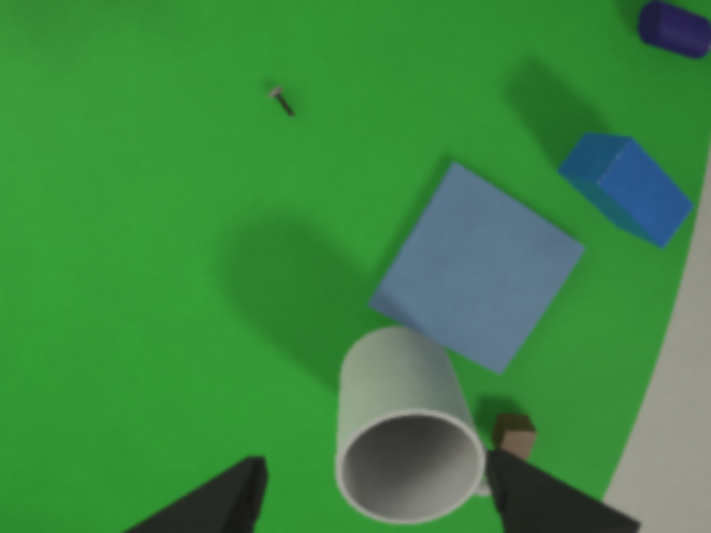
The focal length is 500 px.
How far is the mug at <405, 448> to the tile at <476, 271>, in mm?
About 132mm, straight-line.
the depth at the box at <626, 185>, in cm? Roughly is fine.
Its depth is about 25cm.
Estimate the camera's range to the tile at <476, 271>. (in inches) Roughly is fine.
About 13in.
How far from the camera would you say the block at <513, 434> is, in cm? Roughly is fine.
34cm.
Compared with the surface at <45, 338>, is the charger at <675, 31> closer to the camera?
Yep
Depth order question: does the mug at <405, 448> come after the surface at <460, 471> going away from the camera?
Yep
